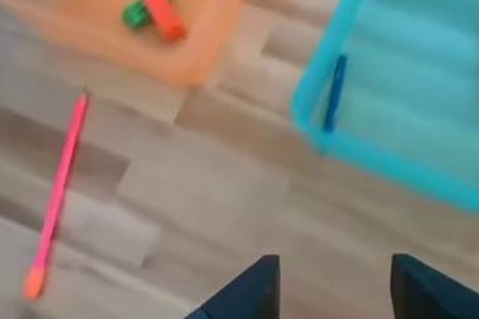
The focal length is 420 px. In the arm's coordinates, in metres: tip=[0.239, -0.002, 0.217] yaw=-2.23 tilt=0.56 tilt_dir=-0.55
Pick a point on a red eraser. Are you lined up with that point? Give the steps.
Red eraser: pixel (156, 12)
Where the gripper would land: (335, 277)
Error right in the picture ≈ -0.158 m
Error up in the picture ≈ 0.235 m
Picture right, in the arm's axes = (cos(yaw), sin(yaw)) = (cos(-2.23), sin(-2.23)) = (-0.612, -0.790)
Picture up, in the arm's axes = (-sin(yaw), cos(yaw)) = (0.790, -0.612)
Move = error right * picture right + error up * picture up = -0.158 * (-0.612, -0.790) + 0.235 * (0.790, -0.612) = (0.282, -0.019) m
Goal = tip + move = (0.239, -0.002) + (0.282, -0.019) = (0.521, -0.021) m
Distance to move = sqrt(0.282^2 + (-0.019)^2) = 0.283 m
Lined up (within 0.02 m)? 0.283 >= 0.02, so no
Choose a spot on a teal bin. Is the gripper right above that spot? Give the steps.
Teal bin: pixel (447, 84)
Where the gripper would land: (335, 277)
Error right in the picture ≈ 0.102 m
Error up in the picture ≈ 0.171 m
Picture right, in the arm's axes = (cos(yaw), sin(yaw)) = (cos(-2.23), sin(-2.23)) = (-0.612, -0.790)
Picture up, in the arm's axes = (-sin(yaw), cos(yaw)) = (0.790, -0.612)
Move = error right * picture right + error up * picture up = 0.102 * (-0.612, -0.790) + 0.171 * (0.790, -0.612) = (0.073, -0.185) m
Goal = tip + move = (0.239, -0.002) + (0.073, -0.185) = (0.312, -0.187) m
Distance to move = sqrt(0.073^2 + (-0.185)^2) = 0.199 m
Lined up (within 0.02 m)? 0.199 >= 0.02, so no
